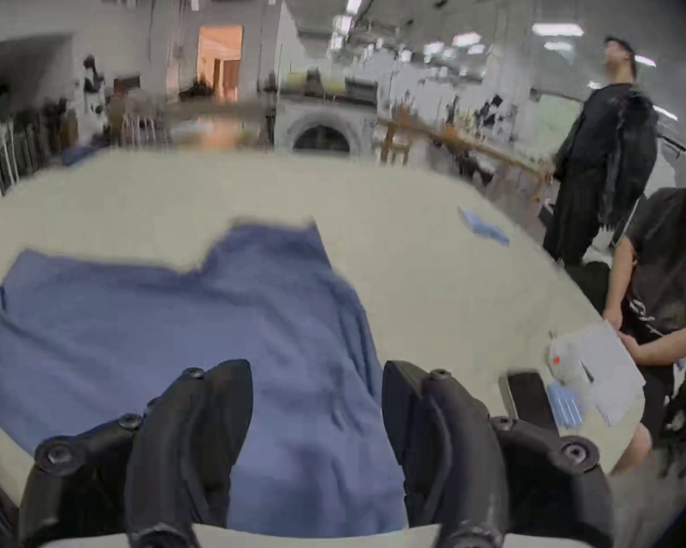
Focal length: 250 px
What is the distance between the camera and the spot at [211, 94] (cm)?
119.8 centimeters
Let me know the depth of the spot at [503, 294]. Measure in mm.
427 millimeters
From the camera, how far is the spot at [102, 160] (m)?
0.622 meters
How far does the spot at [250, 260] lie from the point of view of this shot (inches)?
13.9 inches
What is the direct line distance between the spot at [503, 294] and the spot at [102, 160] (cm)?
137.8 centimeters
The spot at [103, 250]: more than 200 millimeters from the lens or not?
Yes
